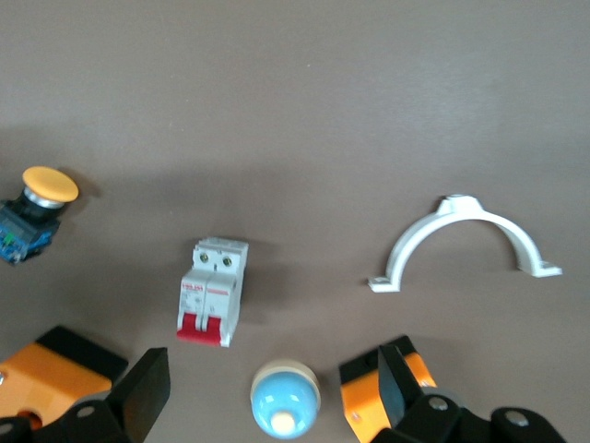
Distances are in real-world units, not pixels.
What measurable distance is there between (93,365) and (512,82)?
1.370 feet

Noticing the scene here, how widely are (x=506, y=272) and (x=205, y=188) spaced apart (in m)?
0.266

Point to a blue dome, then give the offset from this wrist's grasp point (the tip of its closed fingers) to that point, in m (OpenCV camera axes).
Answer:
[285,398], offset (0.001, 0.085, 0.130)

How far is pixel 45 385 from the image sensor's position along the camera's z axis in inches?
10.75

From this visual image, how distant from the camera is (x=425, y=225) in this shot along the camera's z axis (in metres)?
0.284

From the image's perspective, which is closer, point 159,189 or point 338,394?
point 159,189

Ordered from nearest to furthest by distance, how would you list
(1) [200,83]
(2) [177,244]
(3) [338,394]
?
1. (1) [200,83]
2. (2) [177,244]
3. (3) [338,394]

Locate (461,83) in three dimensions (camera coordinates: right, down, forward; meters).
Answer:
(0.127, -0.108, 0.273)

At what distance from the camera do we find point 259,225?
0.302 m

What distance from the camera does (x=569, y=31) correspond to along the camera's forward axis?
264 mm

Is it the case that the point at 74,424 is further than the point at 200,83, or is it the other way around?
the point at 200,83

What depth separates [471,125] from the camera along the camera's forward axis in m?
0.280

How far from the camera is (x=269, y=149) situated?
288mm

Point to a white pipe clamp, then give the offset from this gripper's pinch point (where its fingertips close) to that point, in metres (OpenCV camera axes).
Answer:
(459, 209), offset (0.138, -0.071, 0.115)

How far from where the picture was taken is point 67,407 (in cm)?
27.3

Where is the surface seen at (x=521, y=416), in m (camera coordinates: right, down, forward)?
(0.059, 0.051, 0.094)

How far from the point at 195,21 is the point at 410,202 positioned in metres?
0.220

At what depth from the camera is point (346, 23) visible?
26.7 cm

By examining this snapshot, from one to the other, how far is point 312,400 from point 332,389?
0.038 metres
